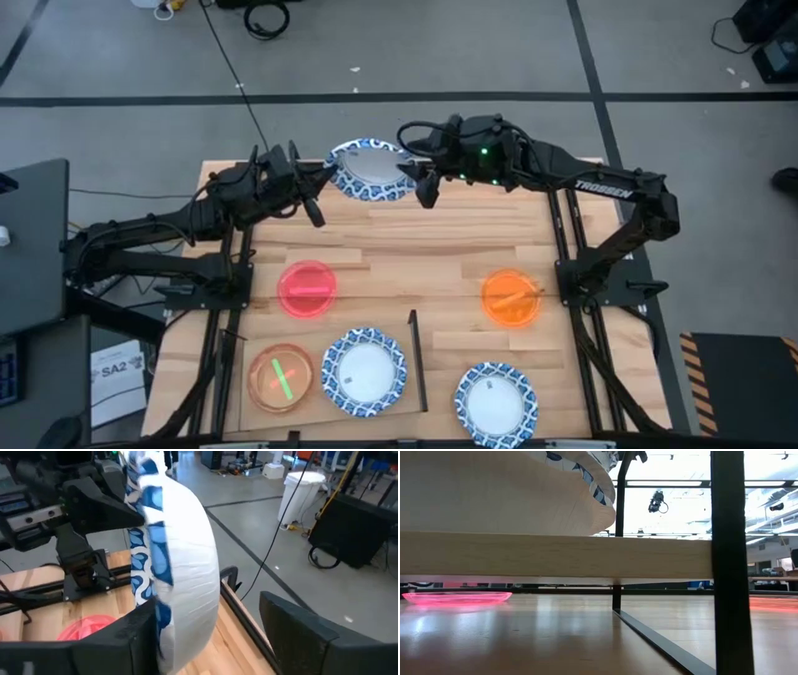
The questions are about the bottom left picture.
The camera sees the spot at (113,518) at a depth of 21.0 cm.
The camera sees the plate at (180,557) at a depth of 7.4 cm.
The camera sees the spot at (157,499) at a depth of 7.5 cm.
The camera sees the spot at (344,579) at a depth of 192.5 cm.
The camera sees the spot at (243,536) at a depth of 241.5 cm.
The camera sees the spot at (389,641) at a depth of 145.0 cm.
